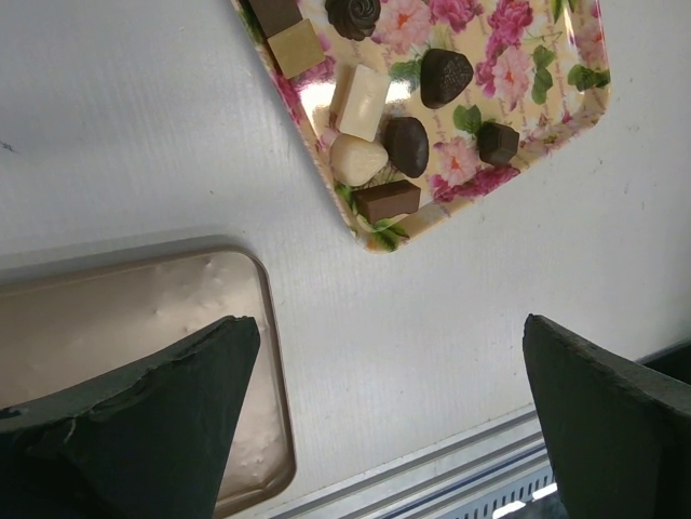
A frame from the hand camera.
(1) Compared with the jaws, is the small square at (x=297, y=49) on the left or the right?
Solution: Left
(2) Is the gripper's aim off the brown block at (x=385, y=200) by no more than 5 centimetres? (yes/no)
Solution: No
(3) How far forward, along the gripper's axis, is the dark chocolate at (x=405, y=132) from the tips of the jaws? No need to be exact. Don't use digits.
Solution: Fifteen centimetres
